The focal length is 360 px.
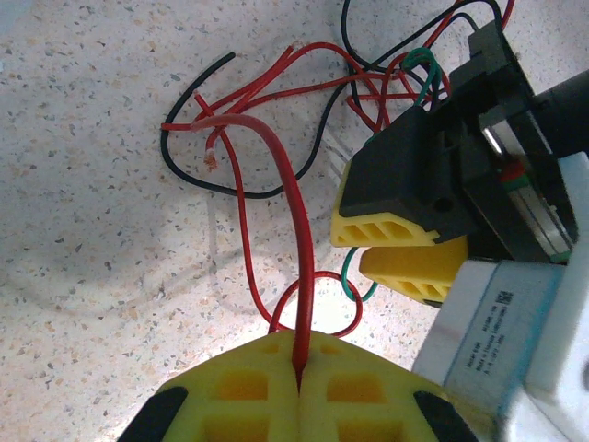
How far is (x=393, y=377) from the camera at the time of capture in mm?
68

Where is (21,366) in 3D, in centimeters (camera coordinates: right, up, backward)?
(-11.1, -5.9, -14.4)

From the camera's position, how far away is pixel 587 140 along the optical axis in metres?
0.098

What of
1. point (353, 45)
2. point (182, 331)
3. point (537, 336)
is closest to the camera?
point (537, 336)

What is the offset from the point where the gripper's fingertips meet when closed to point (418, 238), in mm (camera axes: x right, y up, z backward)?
(43, 28, -36)

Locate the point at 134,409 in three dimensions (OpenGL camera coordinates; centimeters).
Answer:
(-7.3, -8.7, -16.3)

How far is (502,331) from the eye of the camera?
2.88 inches

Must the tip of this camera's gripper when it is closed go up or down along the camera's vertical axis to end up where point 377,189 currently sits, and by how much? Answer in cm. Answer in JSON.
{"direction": "up", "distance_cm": 4.6}

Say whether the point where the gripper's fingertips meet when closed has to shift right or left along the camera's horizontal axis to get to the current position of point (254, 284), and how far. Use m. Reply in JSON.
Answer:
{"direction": "left", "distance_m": 0.022}

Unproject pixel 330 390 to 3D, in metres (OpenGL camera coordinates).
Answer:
(0.007, -0.033, -0.069)

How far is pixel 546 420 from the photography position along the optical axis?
6.6cm

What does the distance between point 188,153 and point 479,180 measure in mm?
134

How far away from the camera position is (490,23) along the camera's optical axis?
0.122m

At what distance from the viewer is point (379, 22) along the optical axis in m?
0.247

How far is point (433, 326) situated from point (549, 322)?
0.97 inches

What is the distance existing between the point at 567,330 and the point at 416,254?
0.099m

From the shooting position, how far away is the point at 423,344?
0.277 ft

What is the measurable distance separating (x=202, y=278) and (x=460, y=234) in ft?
0.398

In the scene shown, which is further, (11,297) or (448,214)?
(11,297)

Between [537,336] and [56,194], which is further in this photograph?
[56,194]

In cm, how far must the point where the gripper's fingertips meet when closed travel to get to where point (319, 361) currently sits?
2.0

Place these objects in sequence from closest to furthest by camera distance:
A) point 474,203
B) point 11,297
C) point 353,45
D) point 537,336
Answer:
1. point 537,336
2. point 474,203
3. point 11,297
4. point 353,45

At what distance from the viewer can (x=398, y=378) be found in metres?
0.067

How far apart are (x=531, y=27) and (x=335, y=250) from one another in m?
0.314

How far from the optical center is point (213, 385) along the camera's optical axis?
0.215 ft

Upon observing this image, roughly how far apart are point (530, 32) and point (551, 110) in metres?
0.314

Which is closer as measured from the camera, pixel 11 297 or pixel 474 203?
pixel 474 203
